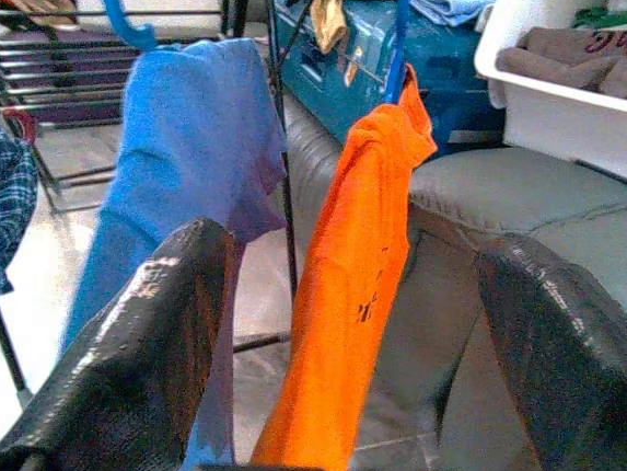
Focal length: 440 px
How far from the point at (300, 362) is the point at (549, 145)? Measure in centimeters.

57.6 cm

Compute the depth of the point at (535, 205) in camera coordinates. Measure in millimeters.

518 mm

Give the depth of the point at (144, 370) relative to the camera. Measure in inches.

2.3 in

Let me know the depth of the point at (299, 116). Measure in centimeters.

95.9 cm

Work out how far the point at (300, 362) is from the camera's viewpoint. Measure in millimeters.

224 mm

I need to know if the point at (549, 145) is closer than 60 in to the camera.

yes

